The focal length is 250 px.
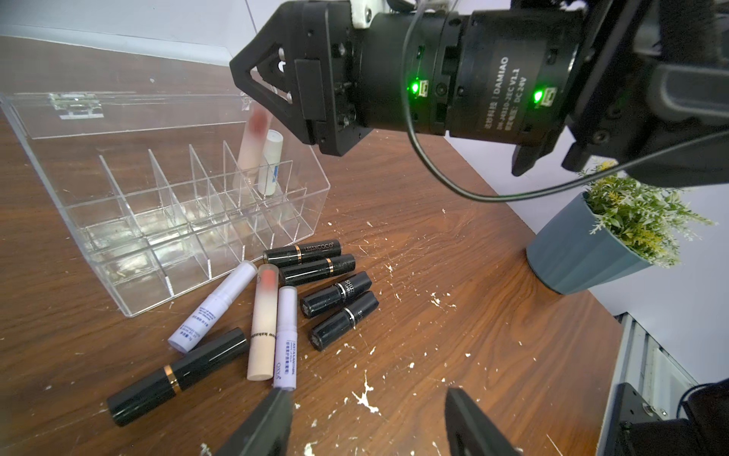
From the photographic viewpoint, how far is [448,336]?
302 mm

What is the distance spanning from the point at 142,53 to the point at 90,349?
396 millimetres

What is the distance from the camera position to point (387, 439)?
21.4 cm

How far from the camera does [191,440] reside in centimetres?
16.8

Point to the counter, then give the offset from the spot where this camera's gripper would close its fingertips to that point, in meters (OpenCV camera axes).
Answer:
[454, 276], offset (0.128, -0.011, 0.270)

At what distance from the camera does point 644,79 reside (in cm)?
9.4

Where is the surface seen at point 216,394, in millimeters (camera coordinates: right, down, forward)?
(-108, 100, 186)

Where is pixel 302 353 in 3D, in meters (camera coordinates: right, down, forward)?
(-0.055, 0.087, 0.226)

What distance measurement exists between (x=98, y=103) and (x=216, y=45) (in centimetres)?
36.6

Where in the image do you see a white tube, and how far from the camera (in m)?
(272, 165), 0.281 m

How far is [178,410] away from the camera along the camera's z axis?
0.569 ft

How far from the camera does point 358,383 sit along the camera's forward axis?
230mm

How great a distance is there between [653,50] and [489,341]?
29.5 centimetres

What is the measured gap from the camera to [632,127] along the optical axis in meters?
0.104

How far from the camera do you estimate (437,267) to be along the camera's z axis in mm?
361

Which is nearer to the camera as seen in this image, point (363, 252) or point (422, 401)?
point (422, 401)

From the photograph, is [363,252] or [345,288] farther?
[363,252]

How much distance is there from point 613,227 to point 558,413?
249 millimetres

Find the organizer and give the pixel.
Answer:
(158, 276)

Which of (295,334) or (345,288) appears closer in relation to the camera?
(295,334)
